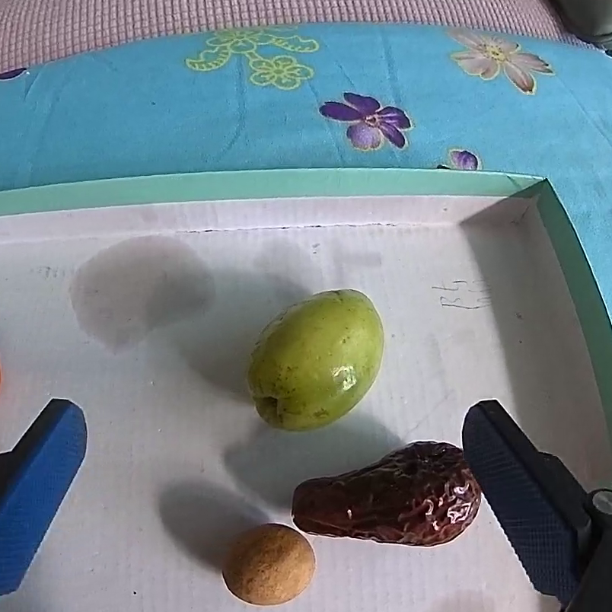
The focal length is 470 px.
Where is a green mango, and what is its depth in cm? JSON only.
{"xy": [317, 359], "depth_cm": 12.9}
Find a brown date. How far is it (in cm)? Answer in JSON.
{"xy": [419, 496], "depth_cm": 11.3}
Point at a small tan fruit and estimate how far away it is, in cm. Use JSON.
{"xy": [271, 562], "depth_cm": 11.1}
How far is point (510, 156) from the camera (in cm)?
22.7
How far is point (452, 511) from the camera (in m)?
0.111
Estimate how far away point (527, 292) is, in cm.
18.1
